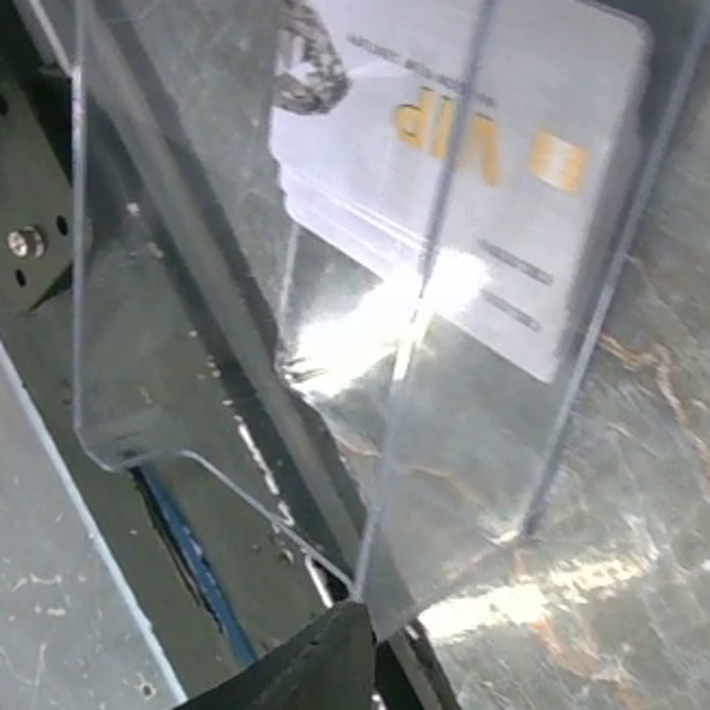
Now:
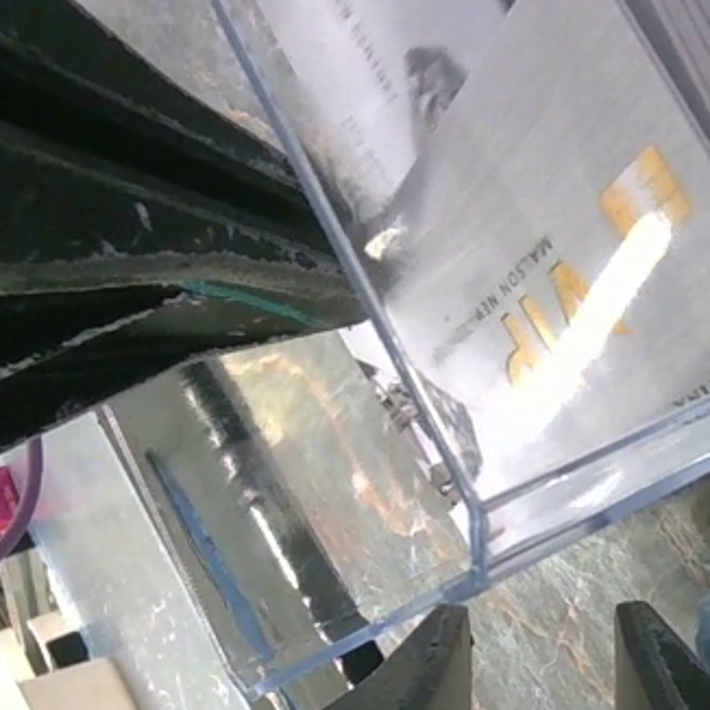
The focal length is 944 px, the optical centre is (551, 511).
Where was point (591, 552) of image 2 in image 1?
out of view
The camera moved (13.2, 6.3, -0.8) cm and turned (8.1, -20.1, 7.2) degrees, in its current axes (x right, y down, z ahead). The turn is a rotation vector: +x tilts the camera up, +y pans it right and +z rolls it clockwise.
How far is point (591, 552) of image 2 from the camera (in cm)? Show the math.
In image 1: out of view, so can't triangulate
Estimated depth ≈ 17.0 cm
